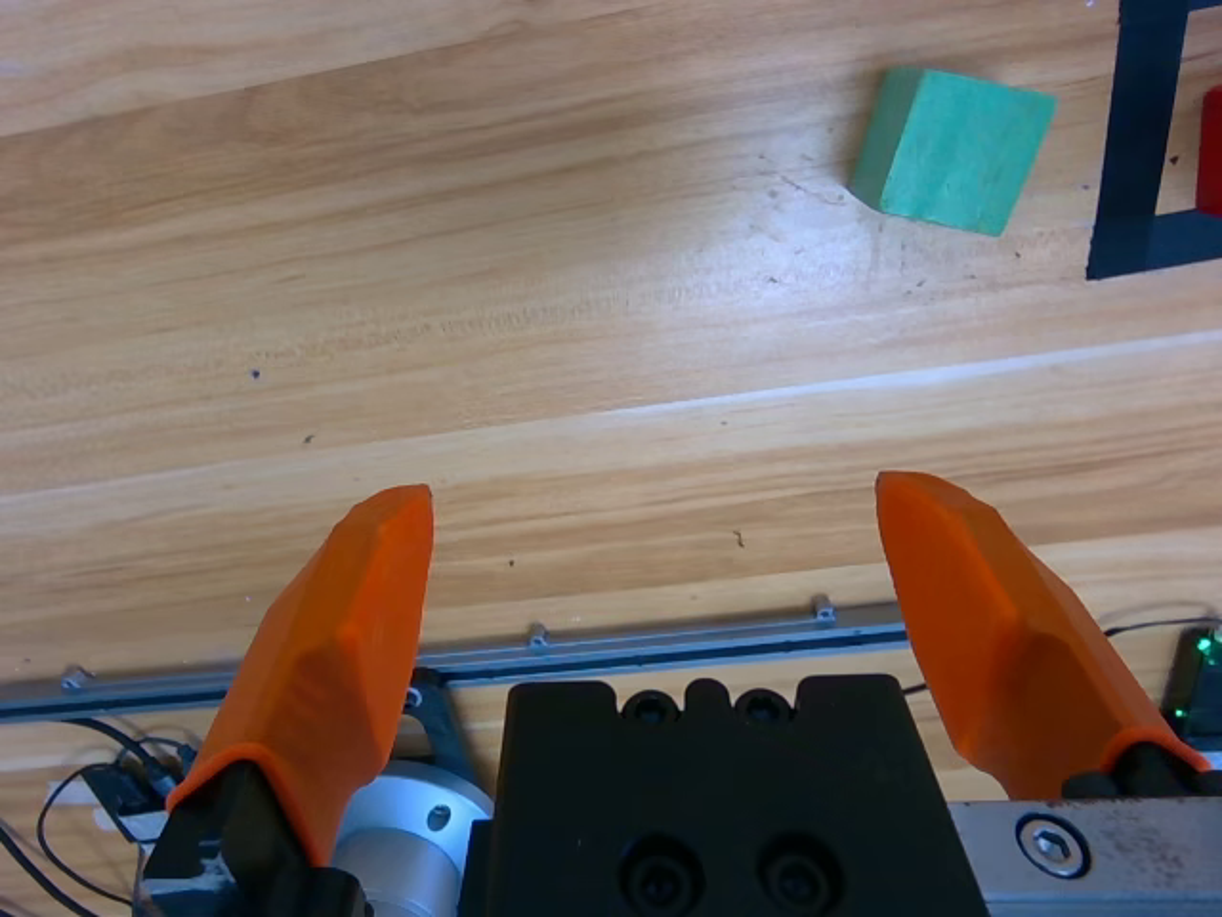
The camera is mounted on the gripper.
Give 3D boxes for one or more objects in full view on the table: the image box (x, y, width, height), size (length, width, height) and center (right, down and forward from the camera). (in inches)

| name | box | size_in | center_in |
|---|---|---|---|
| green wooden cube | [850, 67, 206, 168] | [1.7, 1.6, 1.6] | [4.1, -3.9, 9.4] |

